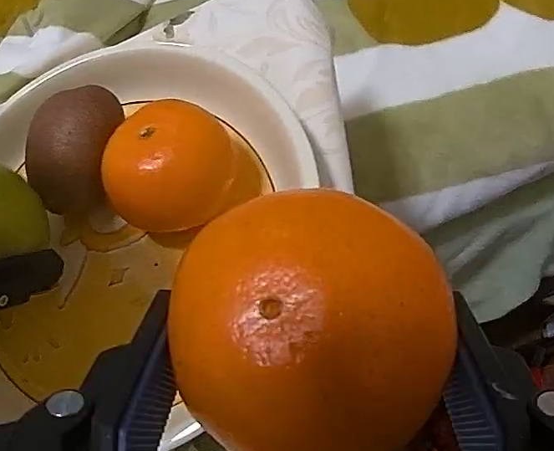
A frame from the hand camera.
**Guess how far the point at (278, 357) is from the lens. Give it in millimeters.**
83 mm

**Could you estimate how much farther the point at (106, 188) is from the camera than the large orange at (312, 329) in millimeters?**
128 mm

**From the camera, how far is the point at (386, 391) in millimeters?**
84 mm

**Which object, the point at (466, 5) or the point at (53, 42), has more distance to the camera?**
the point at (53, 42)

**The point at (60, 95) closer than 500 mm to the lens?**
yes

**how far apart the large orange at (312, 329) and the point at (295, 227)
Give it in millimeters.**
19 mm

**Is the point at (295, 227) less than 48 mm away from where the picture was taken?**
no

